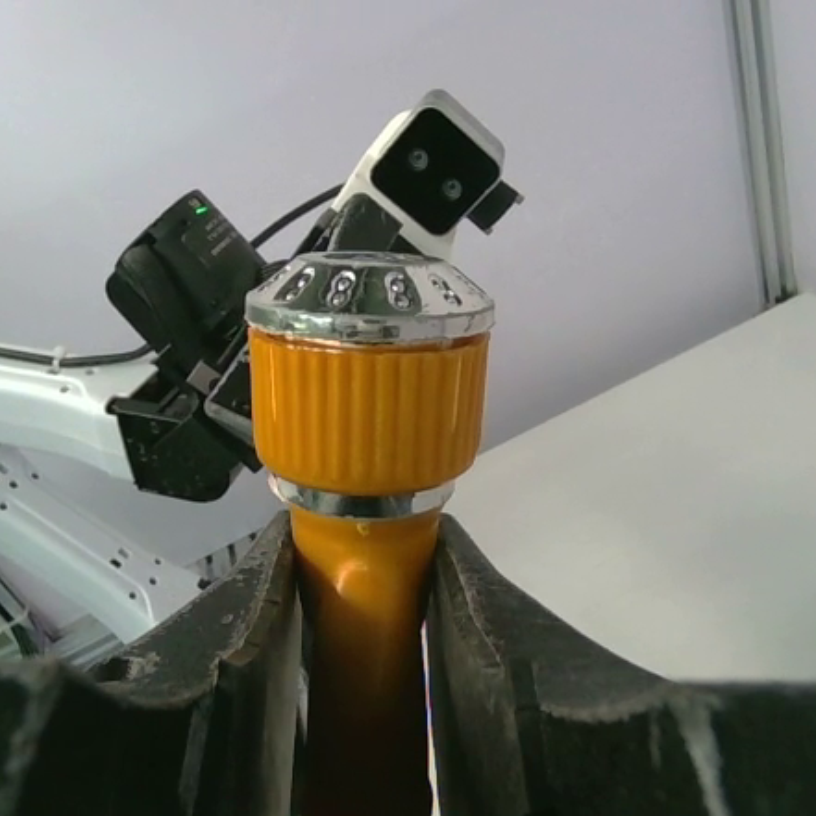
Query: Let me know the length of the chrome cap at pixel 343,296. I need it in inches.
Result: about 1.4 in
